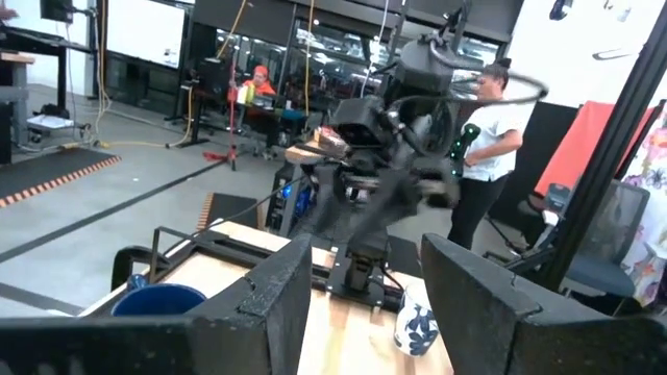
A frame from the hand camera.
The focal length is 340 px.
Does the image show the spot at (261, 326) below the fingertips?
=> Yes
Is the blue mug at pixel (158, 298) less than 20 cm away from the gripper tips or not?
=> No
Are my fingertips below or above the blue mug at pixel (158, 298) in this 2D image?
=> Above
